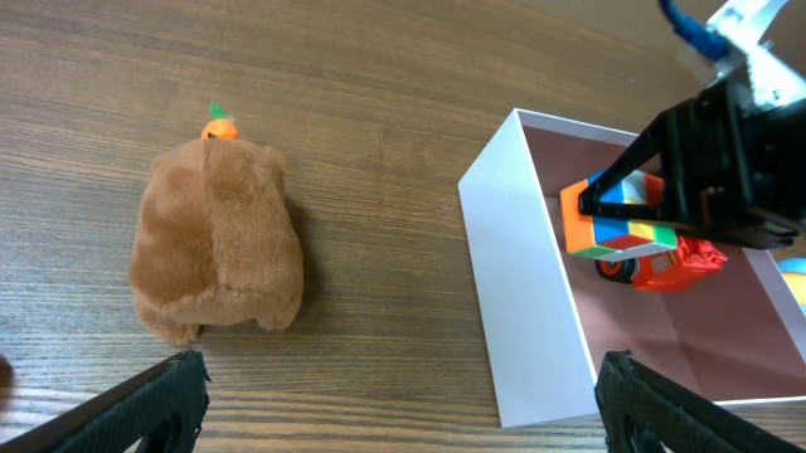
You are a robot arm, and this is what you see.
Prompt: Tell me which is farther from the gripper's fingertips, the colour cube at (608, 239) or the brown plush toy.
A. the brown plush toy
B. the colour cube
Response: B

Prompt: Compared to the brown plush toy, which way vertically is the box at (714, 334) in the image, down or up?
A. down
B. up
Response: A

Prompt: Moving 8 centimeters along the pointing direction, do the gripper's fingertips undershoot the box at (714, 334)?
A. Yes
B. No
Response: A

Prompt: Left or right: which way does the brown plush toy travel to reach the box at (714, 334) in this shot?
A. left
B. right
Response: B

